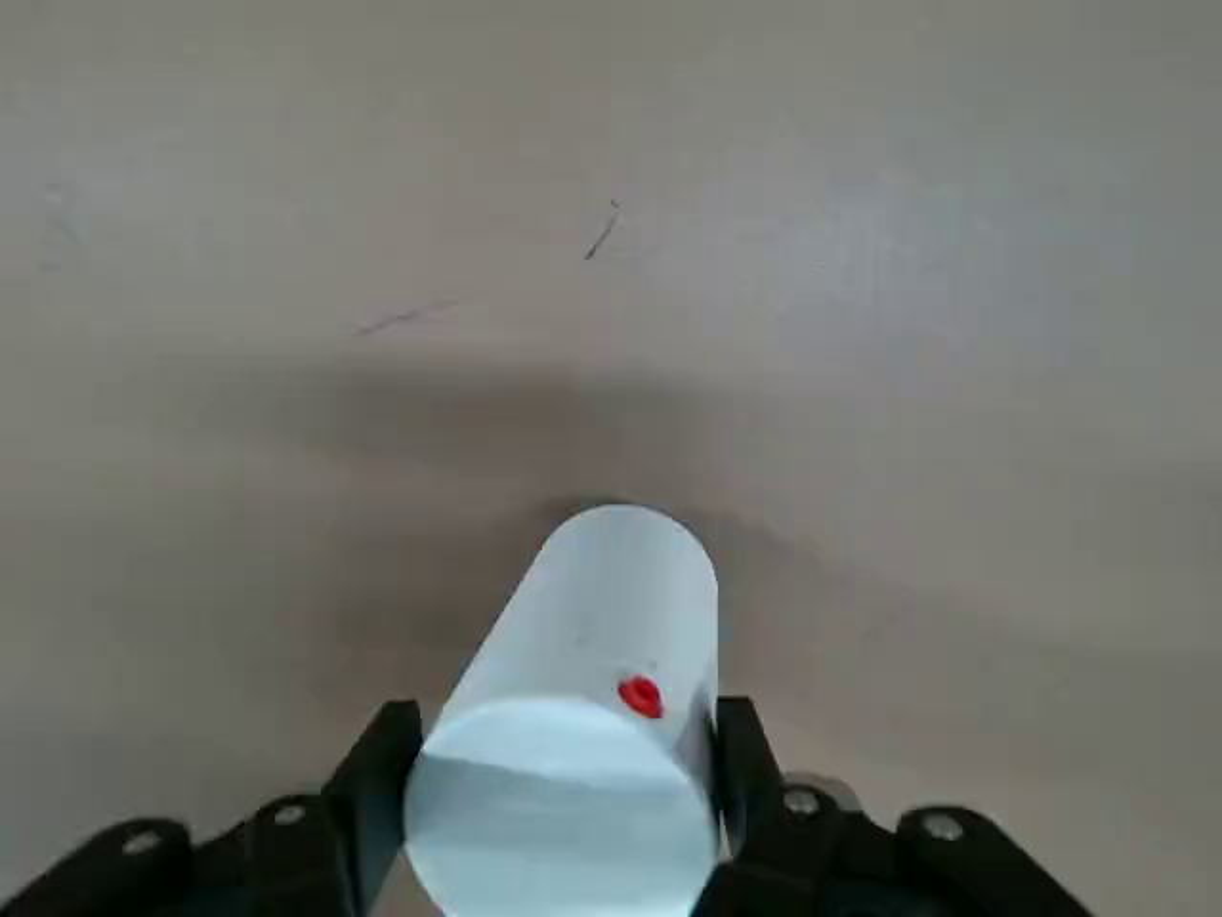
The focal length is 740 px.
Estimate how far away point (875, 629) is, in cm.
25.6
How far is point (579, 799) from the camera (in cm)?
12.7
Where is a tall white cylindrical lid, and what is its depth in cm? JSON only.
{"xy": [562, 782], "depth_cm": 12.7}
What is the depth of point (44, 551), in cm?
27.9
